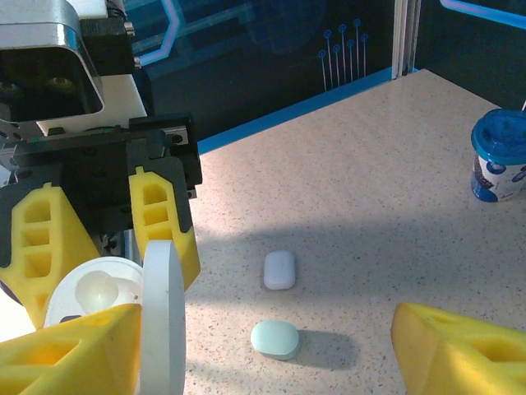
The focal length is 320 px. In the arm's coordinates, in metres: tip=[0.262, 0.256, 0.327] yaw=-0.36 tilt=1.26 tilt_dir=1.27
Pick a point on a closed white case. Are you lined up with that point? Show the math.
Closed white case: pixel (279, 269)
Spot straight below the gripper: below the picture
Offset right in the picture ≈ -0.039 m
Offset up in the picture ≈ 0.215 m
Picture right, in the arm's axes = (cos(yaw), sin(yaw)) = (cos(-0.36), sin(-0.36)) = (0.936, -0.352)
Picture up, in the arm's axes = (-sin(yaw), cos(yaw)) = (0.352, 0.936)
Move = offset right · picture right + offset up · picture up = -0.039 · (0.936, -0.352) + 0.215 · (0.352, 0.936) = (0.039, 0.215) m
New position = tip + move = (0.262, 0.256) + (0.039, 0.215) = (0.301, 0.471) m
Distance to move = √(0.039² + 0.215²) = 0.219 m
Lined up (within 0.02 m)? 0.219 ≥ 0.02, so no
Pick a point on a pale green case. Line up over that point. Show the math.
Pale green case: pixel (275, 339)
Spot straight below the gripper: below the picture
Offset right in the picture ≈ -0.048 m
Offset up in the picture ≈ 0.116 m
Picture right, in the arm's axes = (cos(yaw), sin(yaw)) = (cos(-0.36), sin(-0.36)) = (0.936, -0.352)
Picture up, in the arm's axes = (-sin(yaw), cos(yaw)) = (0.352, 0.936)
Move = offset right · picture right + offset up · picture up = -0.048 · (0.936, -0.352) + 0.116 · (0.352, 0.936) = (-0.004, 0.125) m
New position = tip + move = (0.262, 0.256) + (-0.004, 0.125) = (0.258, 0.381) m
Distance to move = √((-0.004)² + 0.125²) = 0.125 m
Lined up to begin with (within 0.02 m)? 0.125 ≥ 0.02, so no
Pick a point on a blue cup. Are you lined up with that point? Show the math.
Blue cup: pixel (499, 156)
Spot straight below the gripper: below the picture
Offset right in the picture ≈ 0.262 m
Offset up in the picture ≈ 0.287 m
Picture right, in the arm's axes = (cos(yaw), sin(yaw)) = (cos(-0.36), sin(-0.36)) = (0.936, -0.352)
Picture up, in the arm's axes = (-sin(yaw), cos(yaw)) = (0.352, 0.936)
Move = offset right · picture right + offset up · picture up = 0.262 · (0.936, -0.352) + 0.287 · (0.352, 0.936) = (0.346, 0.176) m
New position = tip + move = (0.262, 0.256) + (0.346, 0.176) = (0.608, 0.432) m
Distance to move = √(0.346² + 0.176²) = 0.388 m
Lined up (within 0.02 m)? 0.388 ≥ 0.02, so no
